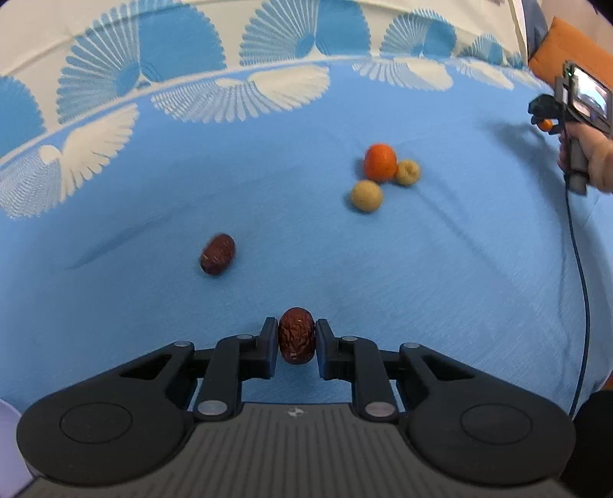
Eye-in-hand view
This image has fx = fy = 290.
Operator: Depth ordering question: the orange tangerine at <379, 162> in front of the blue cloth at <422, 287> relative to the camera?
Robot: no
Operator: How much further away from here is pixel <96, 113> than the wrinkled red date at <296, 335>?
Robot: 168 millimeters
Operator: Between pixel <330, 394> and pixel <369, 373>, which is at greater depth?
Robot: pixel <330, 394>
